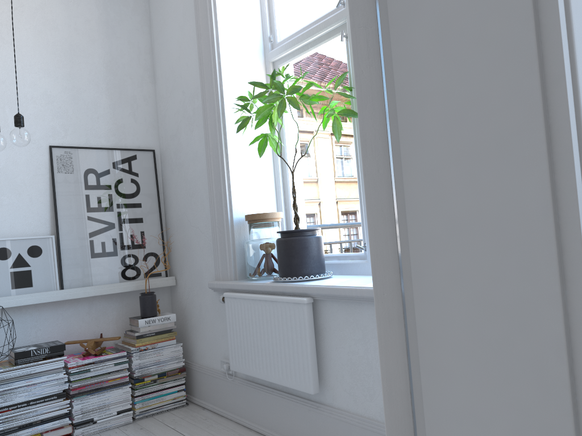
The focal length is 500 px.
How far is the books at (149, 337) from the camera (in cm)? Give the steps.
Edges: (123, 340), (175, 335)
Real size ≈ 31.5 cm
Size in pixels = sqrt((175 - 123)^2 + (340 - 335)^2) = 52 px
Depth = focal length * real size / size in pixels = 500 * 31.5 / 52 = 302.9 cm
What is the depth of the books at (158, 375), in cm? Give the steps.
Edges: (132, 382), (185, 369)
Real size ≈ 32.2 cm
Size in pixels = sqrt((185 - 132)^2 + (382 - 369)^2) = 55 px
Depth = focal length * real size / size in pixels = 500 * 32.2 / 55 = 292.7 cm
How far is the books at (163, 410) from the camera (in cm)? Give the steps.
Edges: (132, 415), (187, 404)
Real size ≈ 33.1 cm
Size in pixels = sqrt((187 - 132)^2 + (415 - 404)^2) = 56 px
Depth = focal length * real size / size in pixels = 500 * 33.1 / 56 = 295.5 cm
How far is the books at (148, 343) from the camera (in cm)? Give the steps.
Edges: (122, 342), (174, 339)
Real size ≈ 31.3 cm
Size in pixels = sqrt((174 - 122)^2 + (342 - 339)^2) = 52 px
Depth = focal length * real size / size in pixels = 500 * 31.3 / 52 = 301.0 cm
